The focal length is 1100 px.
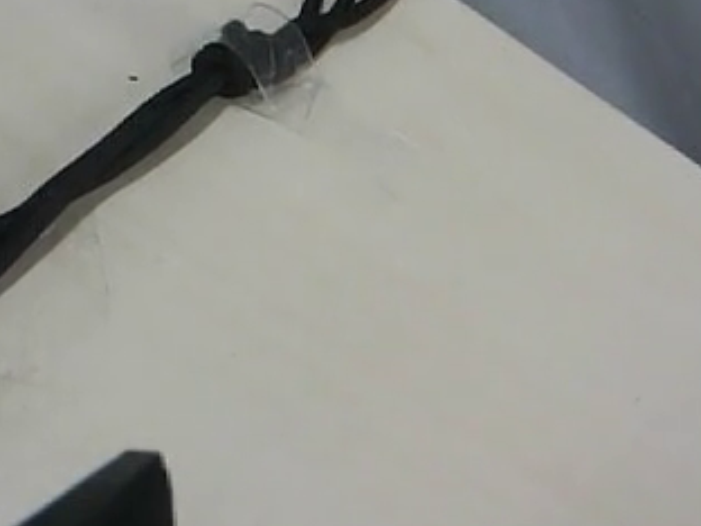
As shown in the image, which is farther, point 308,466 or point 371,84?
point 371,84

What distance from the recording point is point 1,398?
0.35 metres

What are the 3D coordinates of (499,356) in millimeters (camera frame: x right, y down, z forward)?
(55, 35, 407)

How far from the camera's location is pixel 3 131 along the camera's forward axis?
411 mm

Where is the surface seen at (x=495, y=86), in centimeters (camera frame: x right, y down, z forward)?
(6.4, -7.8, 48.5)

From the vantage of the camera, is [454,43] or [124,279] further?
[454,43]

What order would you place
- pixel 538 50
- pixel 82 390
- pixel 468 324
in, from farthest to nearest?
pixel 538 50 → pixel 468 324 → pixel 82 390

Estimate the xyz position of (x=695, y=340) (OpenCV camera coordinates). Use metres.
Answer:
(0.138, 0.031, 0.434)

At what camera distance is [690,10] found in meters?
0.77

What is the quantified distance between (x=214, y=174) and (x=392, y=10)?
128 mm

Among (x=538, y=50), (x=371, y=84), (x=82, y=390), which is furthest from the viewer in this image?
(x=538, y=50)

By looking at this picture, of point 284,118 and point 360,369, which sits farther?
point 284,118

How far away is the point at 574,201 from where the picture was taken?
459 mm

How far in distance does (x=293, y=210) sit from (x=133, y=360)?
0.09 m

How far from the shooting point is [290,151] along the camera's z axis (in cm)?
43.6

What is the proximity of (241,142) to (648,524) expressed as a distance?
0.681 ft

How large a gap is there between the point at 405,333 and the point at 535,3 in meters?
0.51

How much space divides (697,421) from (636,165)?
12.4cm

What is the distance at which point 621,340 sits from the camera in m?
0.42

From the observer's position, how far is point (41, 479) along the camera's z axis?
34.3cm

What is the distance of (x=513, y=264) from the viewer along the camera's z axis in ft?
1.42

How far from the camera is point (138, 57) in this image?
444mm

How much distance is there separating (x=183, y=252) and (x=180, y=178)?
0.108 ft
